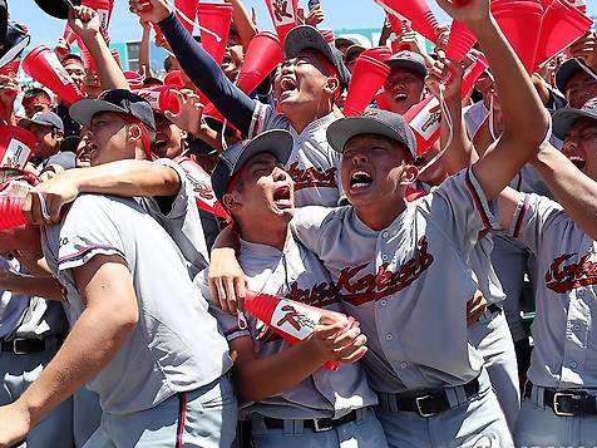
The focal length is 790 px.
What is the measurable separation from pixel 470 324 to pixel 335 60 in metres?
1.90

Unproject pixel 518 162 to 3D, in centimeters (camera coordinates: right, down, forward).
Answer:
(78, -22, 277)

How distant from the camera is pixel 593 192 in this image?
286 cm

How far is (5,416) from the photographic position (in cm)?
232

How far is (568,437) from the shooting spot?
2950 millimetres

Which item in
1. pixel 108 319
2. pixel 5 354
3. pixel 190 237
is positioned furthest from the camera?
pixel 5 354

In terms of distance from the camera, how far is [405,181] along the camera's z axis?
3075 mm

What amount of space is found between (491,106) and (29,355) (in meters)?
2.83

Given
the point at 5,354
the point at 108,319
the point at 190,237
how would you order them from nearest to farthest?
the point at 108,319 → the point at 190,237 → the point at 5,354

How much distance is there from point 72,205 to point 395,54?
310 centimetres

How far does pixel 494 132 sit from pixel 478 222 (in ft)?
5.71

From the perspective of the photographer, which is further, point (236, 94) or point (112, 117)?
point (236, 94)

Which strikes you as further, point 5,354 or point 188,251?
point 5,354

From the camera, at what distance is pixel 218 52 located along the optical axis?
5.62 m

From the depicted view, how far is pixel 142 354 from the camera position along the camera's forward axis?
271 centimetres

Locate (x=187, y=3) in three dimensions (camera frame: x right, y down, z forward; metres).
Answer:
(-0.85, -1.70, 6.03)

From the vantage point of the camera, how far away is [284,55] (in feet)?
16.6

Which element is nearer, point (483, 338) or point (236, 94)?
point (483, 338)

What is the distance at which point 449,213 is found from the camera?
114 inches

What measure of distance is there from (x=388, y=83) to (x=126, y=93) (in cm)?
216

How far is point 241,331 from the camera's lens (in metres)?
2.98

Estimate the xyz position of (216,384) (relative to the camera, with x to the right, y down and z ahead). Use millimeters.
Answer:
(-291, 568, 2803)

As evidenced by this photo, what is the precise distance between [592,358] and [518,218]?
2.12 feet
